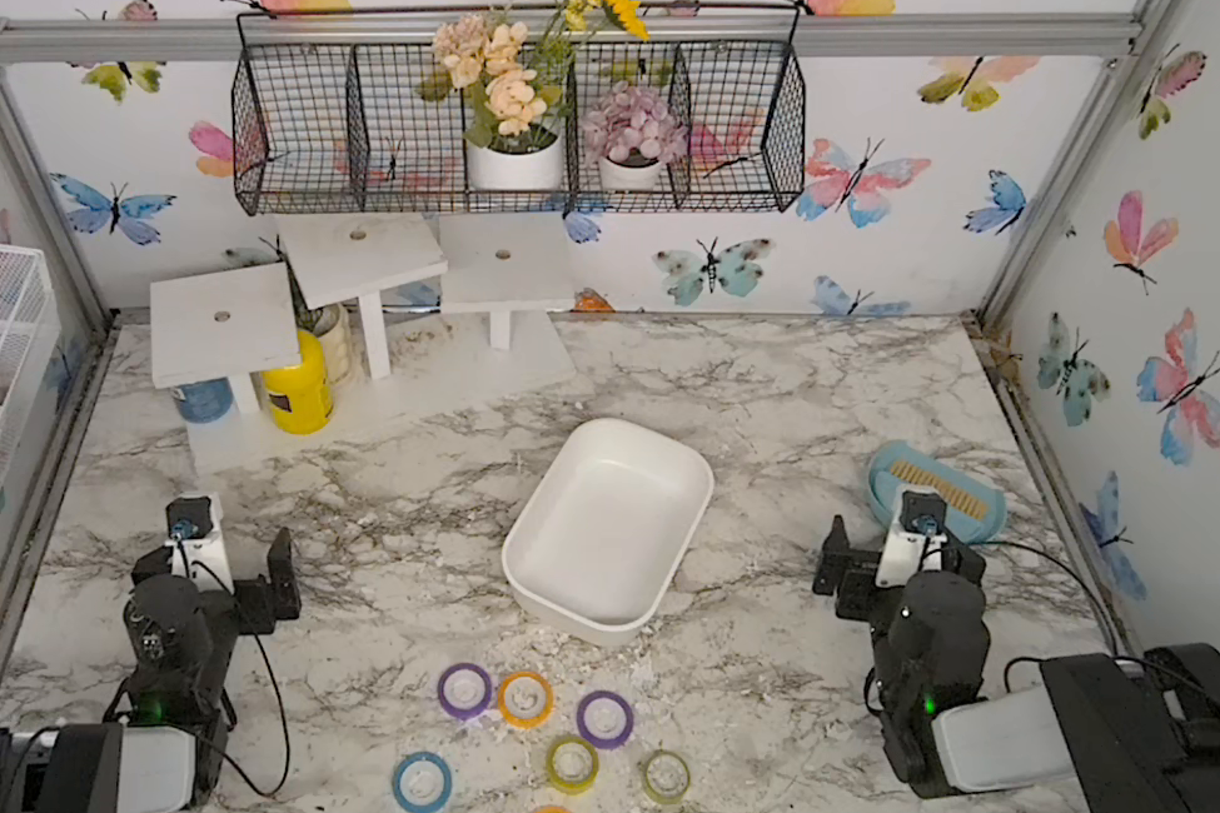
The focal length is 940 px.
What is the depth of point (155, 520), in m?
1.042
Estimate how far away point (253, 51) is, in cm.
94.9
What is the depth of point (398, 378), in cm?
115.5
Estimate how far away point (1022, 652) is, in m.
0.948
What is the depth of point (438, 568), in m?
1.003
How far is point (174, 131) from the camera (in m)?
1.065
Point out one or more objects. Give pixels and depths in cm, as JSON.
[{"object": "pale green tape roll", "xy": [666, 773], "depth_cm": 86.4}, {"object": "white storage box", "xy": [606, 535], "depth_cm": 102.2}, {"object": "white pot peach flowers", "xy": [508, 79], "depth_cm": 82.0}, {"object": "blue cup", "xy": [209, 400], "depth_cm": 107.7}, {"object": "white pot purple flowers", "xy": [635, 130], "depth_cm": 88.9}, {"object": "yellow bottle", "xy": [298, 399], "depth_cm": 104.3}]
